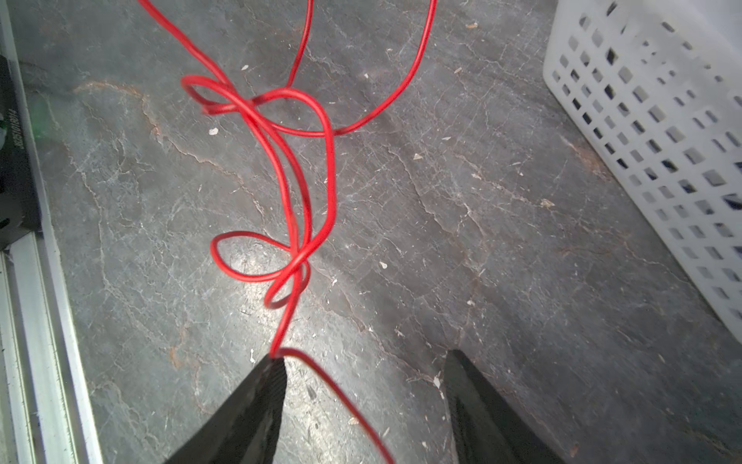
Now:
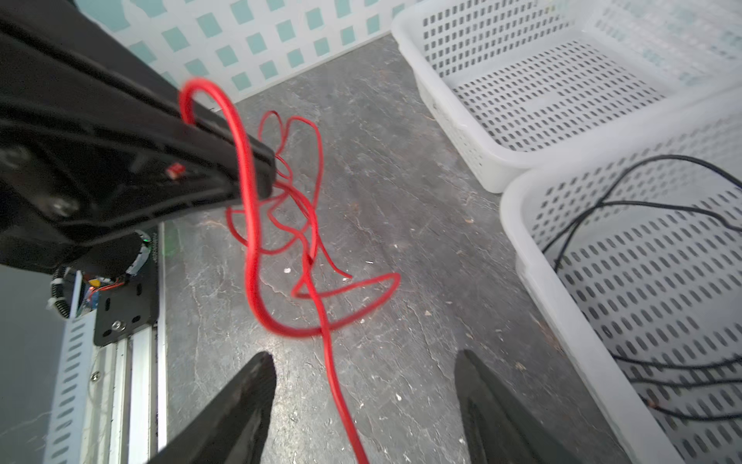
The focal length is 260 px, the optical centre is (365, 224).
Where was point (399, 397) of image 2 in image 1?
[384, 264]
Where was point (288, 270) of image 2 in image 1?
[214, 131]
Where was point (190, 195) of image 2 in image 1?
moved
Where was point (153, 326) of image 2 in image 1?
[37, 231]
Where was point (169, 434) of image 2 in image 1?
[82, 354]
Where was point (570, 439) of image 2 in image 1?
[613, 279]
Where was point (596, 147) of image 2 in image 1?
out of view
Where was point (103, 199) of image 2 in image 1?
moved
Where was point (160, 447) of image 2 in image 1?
[73, 370]
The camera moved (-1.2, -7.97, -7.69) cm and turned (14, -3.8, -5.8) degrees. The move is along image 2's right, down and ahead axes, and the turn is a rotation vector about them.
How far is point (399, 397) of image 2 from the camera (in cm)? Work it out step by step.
Same point in image 1: (384, 264)
Lens distortion: small, but non-square pixels can throw off triangulation
Estimated depth ~ 23.9 cm
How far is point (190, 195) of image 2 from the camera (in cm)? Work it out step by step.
Same point in image 1: it moved, so can't triangulate
Estimated depth ~ 10.2 cm
